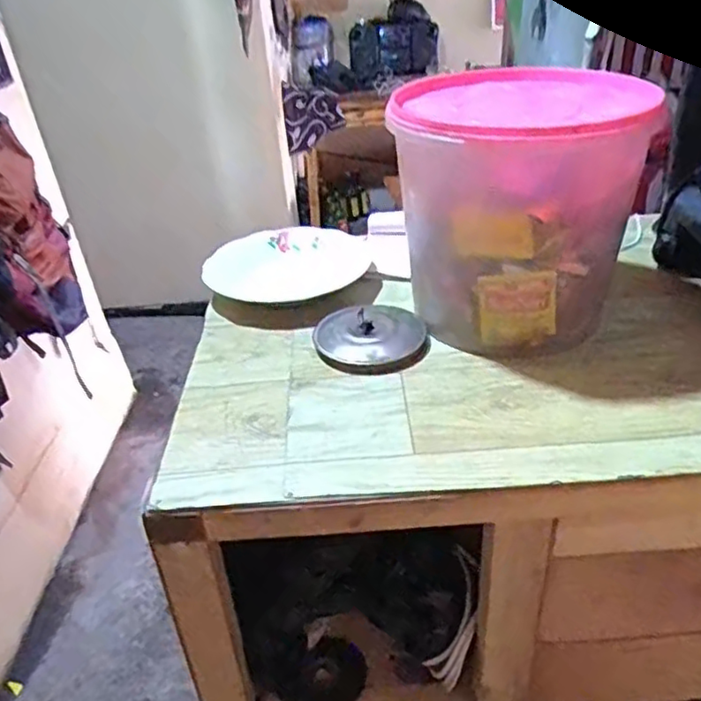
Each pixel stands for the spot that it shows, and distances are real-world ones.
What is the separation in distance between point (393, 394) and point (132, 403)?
5.926 feet

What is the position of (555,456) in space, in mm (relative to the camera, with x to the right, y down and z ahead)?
(170, 88, 542)

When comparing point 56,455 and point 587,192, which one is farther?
point 56,455

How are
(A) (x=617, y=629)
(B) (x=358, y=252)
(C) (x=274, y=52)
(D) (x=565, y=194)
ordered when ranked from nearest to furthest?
(D) (x=565, y=194)
(A) (x=617, y=629)
(B) (x=358, y=252)
(C) (x=274, y=52)

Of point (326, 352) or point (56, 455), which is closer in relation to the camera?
point (326, 352)

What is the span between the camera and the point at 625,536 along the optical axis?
1.841 feet

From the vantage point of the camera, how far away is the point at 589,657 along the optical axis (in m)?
0.671

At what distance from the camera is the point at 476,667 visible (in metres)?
0.671

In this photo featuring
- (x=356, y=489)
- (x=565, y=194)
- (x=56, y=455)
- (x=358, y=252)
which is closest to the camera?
(x=356, y=489)

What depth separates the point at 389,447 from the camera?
569 mm

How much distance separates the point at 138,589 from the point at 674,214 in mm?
1541

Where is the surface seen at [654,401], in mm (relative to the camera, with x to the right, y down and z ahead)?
(283, 47, 608)

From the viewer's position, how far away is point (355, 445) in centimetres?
57.4

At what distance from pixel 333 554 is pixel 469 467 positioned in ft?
0.579

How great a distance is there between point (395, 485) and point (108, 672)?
130.0 cm

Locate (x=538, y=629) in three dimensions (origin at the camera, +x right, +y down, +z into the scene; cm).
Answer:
(18.5, 27.3, 64.1)

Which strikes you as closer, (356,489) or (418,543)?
(356,489)

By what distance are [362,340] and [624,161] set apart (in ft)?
0.995

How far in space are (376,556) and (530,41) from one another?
108.7cm

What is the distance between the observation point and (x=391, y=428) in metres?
0.591

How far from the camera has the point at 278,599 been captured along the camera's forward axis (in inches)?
24.99

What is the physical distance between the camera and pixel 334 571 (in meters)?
0.650

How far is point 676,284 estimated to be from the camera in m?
0.791
